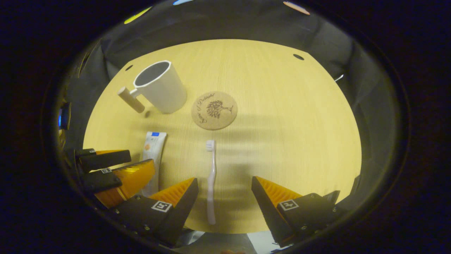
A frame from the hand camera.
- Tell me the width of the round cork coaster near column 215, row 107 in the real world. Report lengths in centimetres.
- approximately 10.1 cm
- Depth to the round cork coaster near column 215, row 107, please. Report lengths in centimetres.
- approximately 24.6 cm
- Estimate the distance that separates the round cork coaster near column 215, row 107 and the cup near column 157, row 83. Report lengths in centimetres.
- approximately 13.5 cm
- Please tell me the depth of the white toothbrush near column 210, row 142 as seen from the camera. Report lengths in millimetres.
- approximately 223 mm
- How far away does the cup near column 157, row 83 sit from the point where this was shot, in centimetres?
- approximately 15.3 cm
